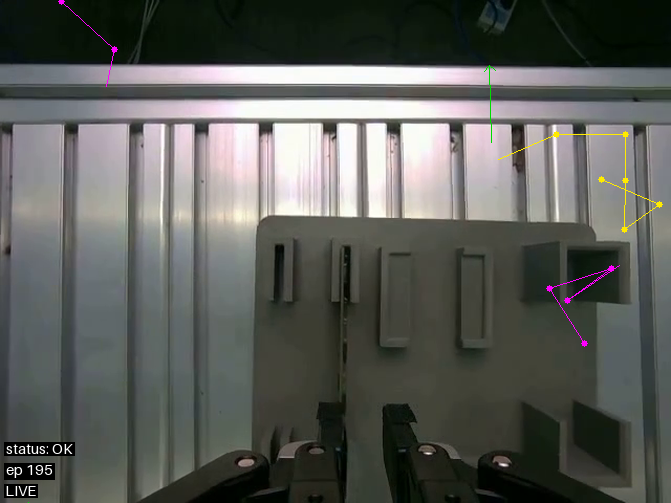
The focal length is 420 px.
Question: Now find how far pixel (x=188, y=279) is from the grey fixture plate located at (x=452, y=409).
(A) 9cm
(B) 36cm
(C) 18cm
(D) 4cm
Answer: C

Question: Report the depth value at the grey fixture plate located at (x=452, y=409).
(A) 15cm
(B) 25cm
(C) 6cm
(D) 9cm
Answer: B

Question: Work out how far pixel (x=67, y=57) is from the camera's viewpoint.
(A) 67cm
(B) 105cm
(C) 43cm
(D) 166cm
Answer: B

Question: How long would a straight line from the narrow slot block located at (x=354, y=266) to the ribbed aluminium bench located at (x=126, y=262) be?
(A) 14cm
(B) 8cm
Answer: A

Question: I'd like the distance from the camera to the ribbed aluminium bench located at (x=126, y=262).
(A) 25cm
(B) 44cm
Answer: A

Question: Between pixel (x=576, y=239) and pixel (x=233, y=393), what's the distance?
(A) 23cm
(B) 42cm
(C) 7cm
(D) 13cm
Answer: A

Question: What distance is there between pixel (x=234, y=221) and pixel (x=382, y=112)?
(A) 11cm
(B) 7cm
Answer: A

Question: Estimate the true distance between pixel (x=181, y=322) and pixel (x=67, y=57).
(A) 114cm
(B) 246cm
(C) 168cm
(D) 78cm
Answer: A

